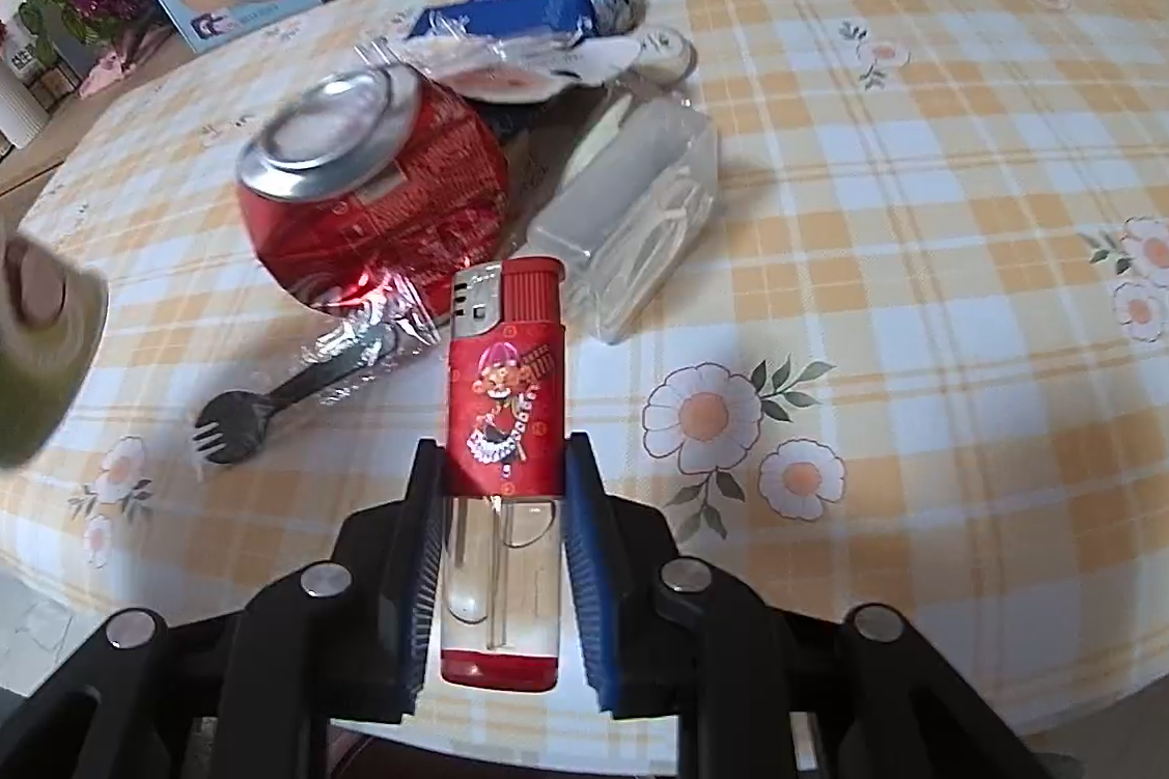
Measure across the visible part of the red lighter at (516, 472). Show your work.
Real size ~ 2.1 cm
Opposite edges: (448, 471), (562, 474)
Size in the image = sqrt((562 - 448)**2 + (474 - 471)**2) = 114 px
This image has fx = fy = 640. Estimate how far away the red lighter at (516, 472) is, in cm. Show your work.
Depth = focal length * real size / size in the image = 640 * 2.1 / 114 = 11.8 cm
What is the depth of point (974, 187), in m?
0.209
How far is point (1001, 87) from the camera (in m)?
0.235
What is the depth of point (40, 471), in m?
0.295
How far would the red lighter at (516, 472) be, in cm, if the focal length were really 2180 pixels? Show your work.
Depth = focal length * real size / size in the image = 2180 * 2.1 / 114 = 40.2 cm
